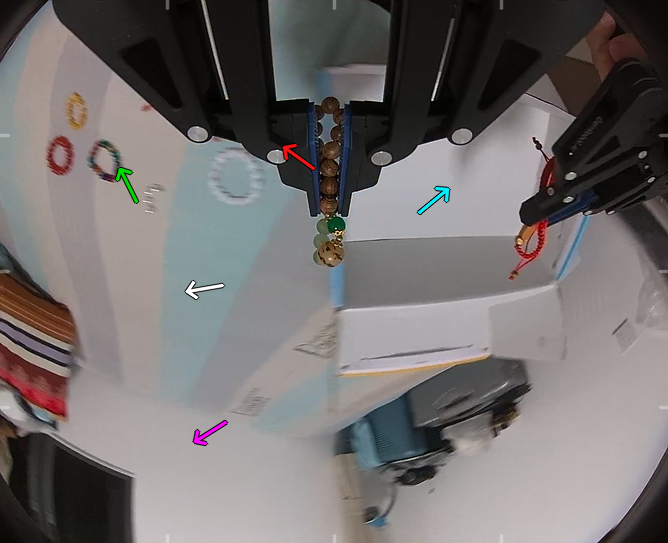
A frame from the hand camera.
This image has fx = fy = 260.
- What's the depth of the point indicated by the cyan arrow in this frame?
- I'd estimate 0.308m.
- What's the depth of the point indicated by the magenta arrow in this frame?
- Around 0.822m.
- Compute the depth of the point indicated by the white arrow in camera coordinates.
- Estimated at 0.437m.
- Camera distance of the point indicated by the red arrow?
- It's about 0.070m away.
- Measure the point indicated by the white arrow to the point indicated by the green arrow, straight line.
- Roughly 0.261m.
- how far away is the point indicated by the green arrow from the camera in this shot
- 0.251m.
